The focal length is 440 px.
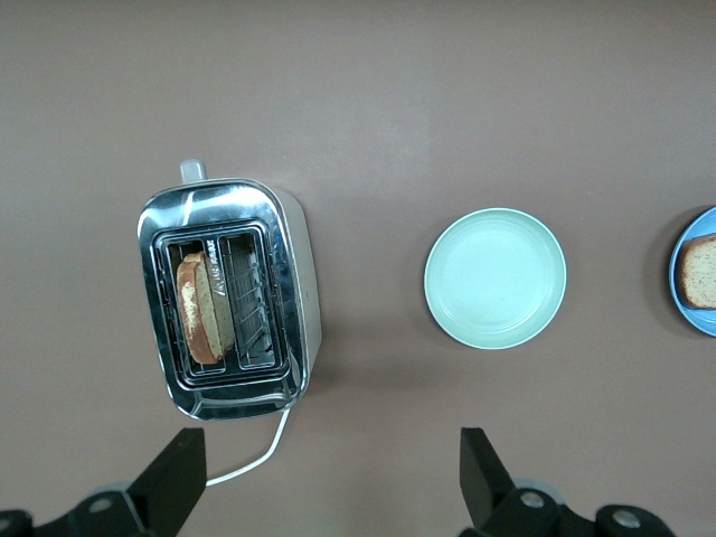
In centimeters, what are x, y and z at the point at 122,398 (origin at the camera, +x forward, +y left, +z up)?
(64.0, 35.6, -18.7)

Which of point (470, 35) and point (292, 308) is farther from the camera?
point (470, 35)

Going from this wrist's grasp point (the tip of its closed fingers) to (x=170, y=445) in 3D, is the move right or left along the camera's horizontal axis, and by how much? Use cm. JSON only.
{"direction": "left", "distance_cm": 5.0}

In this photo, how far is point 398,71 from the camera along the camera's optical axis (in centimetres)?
58.2

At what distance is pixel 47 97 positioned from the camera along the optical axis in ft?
1.916

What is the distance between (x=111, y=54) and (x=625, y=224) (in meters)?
0.747

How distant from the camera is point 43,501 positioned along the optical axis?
66.1cm

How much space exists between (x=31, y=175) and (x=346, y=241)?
44.7 cm

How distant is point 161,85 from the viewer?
583 mm

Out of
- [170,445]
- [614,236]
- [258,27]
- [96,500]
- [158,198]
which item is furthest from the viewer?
[614,236]

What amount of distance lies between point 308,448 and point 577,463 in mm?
413

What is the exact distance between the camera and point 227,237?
438 mm

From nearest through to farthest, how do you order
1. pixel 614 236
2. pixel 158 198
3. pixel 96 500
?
pixel 96 500, pixel 158 198, pixel 614 236

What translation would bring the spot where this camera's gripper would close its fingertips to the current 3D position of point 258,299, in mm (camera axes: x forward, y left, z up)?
(285, 96, 35)

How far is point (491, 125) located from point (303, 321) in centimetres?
37.5

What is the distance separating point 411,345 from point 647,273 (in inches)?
14.01

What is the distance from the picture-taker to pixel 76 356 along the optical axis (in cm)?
63.2

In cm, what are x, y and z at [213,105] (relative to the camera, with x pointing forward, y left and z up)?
(58.7, 20.2, 22.8)

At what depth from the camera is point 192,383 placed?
1.465ft

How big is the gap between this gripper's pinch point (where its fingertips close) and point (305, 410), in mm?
506

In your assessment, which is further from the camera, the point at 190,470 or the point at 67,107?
the point at 67,107

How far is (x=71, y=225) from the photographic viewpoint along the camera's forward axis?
0.607m

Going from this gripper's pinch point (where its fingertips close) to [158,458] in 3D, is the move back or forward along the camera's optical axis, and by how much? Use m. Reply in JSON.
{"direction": "back", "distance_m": 0.037}

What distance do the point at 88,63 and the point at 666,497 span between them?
105.3cm

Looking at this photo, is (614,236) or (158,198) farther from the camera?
(614,236)

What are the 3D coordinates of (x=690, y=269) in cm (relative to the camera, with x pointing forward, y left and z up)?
(59.9, -45.9, 0.6)

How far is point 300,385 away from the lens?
454 millimetres
